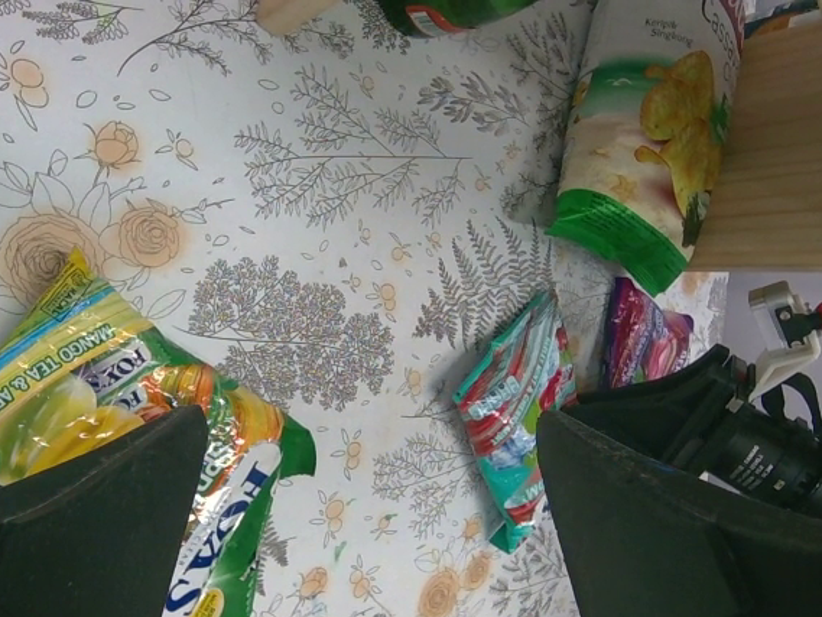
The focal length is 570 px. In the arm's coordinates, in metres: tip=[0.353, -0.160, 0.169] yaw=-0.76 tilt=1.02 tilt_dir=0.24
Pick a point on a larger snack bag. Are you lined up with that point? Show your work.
Larger snack bag: at (660, 65)
Spot straight below the gripper: (186, 376)
Gap right in the image ≈ 0.312 m
Gap up in the image ≈ 0.194 m
Image right, in the arm's axes = (cos(yaw), sin(yaw)) = (cos(-0.76), sin(-0.76)) = (0.725, -0.689)
Image up, in the arm's axes = (-sin(yaw), cos(yaw)) = (0.689, 0.725)
Move = gap right × image right + gap up × image up = 0.312 × (0.725, -0.689) + 0.194 × (0.689, 0.725) = (0.360, -0.074) m
Goal = tip + move = (0.353, -0.160) + (0.360, -0.074) = (0.713, -0.234) m
Distance to move = √(0.360² + (-0.074)²) = 0.368 m
Lined up (within 0.02 m)? 0.368 ≥ 0.02, so no
